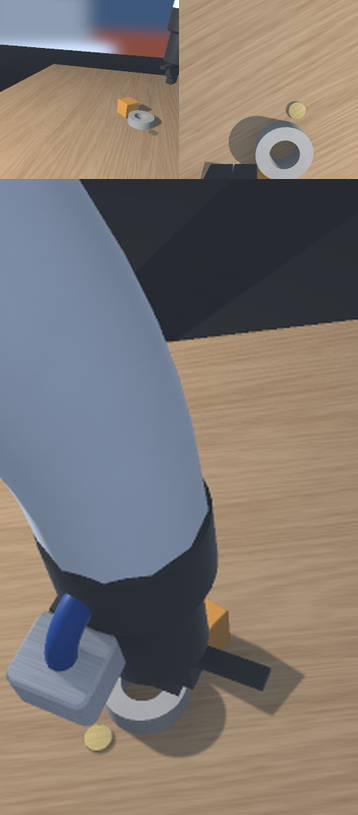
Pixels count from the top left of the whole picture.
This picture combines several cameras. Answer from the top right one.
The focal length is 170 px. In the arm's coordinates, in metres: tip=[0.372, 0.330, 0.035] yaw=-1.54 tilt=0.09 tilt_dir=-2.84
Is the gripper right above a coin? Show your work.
Coin: at (297, 110)
Going straight down, the gripper lands at: (242, 115)
Error right in the image ~ 0.059 m
Error up in the image ~ 0.005 m
Image right, in the arm's axes = (cos(yaw), sin(yaw)) = (cos(-1.54), sin(-1.54)) = (0.031, -1.000)
Image up, in the arm's axes = (-sin(yaw), cos(yaw)) = (1.000, 0.031)
Move = error right * image right + error up * image up = 0.059 * (0.031, -1.000) + 0.005 * (1.000, 0.031) = (0.007, -0.059) m
Goal = tip + move = (0.372, 0.330) + (0.007, -0.059) = (0.379, 0.271) m
Length of the move = sqrt(0.007**2 + (-0.059)**2) = 0.059 m
Lined up (within 0.02 m)? 0.059 >= 0.02, so no
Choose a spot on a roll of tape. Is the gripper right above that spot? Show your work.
Roll of tape: at (289, 163)
Going straight down, the gripper lands at: (242, 115)
Error right in the image ~ 0.050 m
Error up in the image ~ -0.052 m
Image right, in the arm's axes = (cos(yaw), sin(yaw)) = (cos(-1.54), sin(-1.54)) = (0.031, -1.000)
Image up, in the arm's axes = (-sin(yaw), cos(yaw)) = (1.000, 0.031)
Move = error right * image right + error up * image up = 0.050 * (0.031, -1.000) + (-0.052) * (1.000, 0.031) = (-0.050, -0.052) m
Goal = tip + move = (0.372, 0.330) + (-0.050, -0.052) = (0.322, 0.278) m
Length of the move = sqrt((-0.050)**2 + (-0.052)**2) = 0.072 m
Lined up (within 0.02 m)? 0.072 >= 0.02, so no
